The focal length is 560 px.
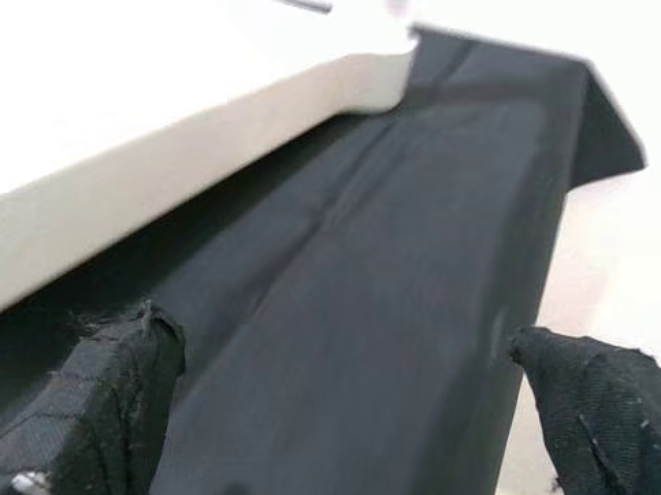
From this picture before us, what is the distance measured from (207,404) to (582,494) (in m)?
0.119

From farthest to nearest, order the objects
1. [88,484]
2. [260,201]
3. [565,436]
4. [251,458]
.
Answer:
1. [260,201]
2. [251,458]
3. [565,436]
4. [88,484]

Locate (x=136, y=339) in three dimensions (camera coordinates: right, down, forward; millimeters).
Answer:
(-30, 14, 84)

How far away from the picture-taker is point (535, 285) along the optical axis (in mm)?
232

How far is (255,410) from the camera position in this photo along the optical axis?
172 mm

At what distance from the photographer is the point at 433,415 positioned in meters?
0.176

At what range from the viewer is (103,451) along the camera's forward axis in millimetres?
69

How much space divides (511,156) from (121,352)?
0.271 metres

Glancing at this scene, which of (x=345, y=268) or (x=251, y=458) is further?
(x=345, y=268)

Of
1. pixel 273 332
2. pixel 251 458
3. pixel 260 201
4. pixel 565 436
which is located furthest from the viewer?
pixel 260 201

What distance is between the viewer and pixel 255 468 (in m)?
0.157

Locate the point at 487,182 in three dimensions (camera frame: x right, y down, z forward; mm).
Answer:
(80, -33, 284)

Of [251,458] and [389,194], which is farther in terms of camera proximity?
[389,194]

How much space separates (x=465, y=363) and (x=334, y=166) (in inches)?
5.10

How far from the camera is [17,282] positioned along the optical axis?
0.494 feet

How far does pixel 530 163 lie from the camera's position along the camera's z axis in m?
0.304

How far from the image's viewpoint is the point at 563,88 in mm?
393

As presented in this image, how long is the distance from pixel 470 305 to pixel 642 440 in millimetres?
147

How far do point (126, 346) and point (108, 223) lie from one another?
10.7cm

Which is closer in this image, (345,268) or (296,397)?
(296,397)

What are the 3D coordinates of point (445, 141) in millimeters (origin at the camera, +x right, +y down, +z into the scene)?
(65, -60, 313)

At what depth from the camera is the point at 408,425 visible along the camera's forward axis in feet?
0.566

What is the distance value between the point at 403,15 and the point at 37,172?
0.791 ft
